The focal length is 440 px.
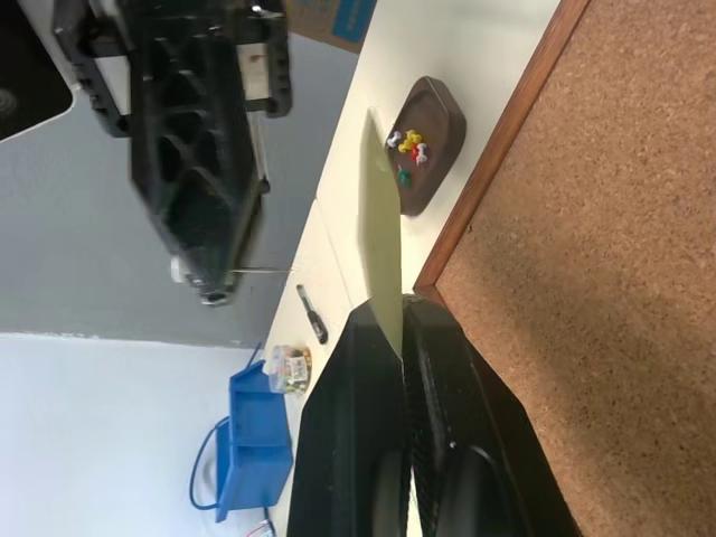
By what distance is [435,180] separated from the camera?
324mm

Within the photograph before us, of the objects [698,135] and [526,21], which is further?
[526,21]

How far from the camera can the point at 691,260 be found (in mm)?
142

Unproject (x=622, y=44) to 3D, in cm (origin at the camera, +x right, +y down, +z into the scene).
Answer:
(10.8, -9.3, 17.9)

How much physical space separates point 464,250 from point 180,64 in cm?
19.1

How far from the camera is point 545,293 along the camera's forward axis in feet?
0.653

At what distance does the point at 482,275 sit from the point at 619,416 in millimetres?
103

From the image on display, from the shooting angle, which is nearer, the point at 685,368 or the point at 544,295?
the point at 685,368

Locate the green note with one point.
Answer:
(379,229)

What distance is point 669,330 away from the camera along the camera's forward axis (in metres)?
0.146

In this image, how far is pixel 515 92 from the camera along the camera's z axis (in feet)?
0.780

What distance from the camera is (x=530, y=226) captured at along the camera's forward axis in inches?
8.43

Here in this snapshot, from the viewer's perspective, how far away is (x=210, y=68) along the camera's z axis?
11.3cm

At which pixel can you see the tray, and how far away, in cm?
(427, 141), 33.5 cm

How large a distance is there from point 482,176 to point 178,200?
0.197m

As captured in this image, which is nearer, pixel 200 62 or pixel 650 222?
pixel 200 62

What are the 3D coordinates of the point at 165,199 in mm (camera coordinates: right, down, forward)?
(-44, -16, 100)

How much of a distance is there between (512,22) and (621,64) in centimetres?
11.5

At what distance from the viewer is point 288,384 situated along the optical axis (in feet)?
1.987
